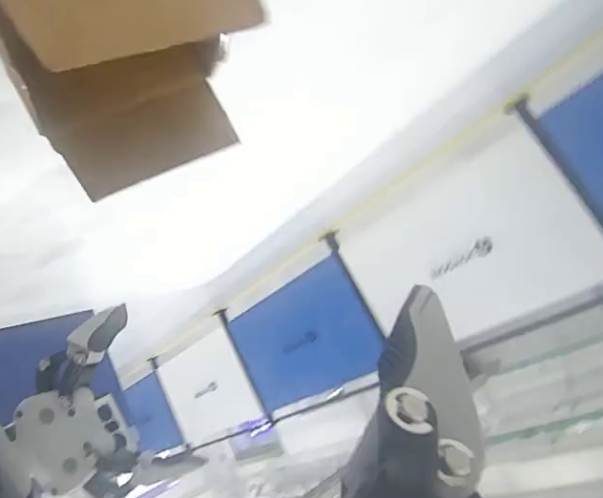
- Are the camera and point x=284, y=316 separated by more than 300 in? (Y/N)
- N
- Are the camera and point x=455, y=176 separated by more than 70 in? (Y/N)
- Y
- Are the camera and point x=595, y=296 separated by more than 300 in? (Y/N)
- N
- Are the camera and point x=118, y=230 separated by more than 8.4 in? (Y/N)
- Y
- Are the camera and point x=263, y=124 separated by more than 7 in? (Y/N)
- Y
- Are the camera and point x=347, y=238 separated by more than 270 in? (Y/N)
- N
